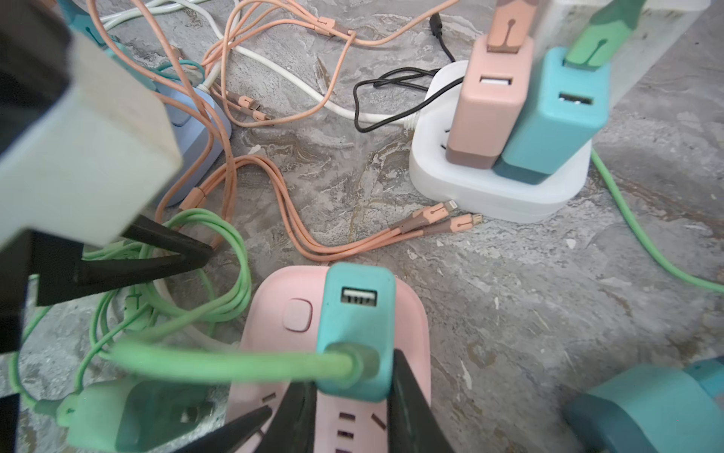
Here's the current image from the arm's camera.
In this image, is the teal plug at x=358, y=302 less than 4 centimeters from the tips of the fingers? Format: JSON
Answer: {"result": true}
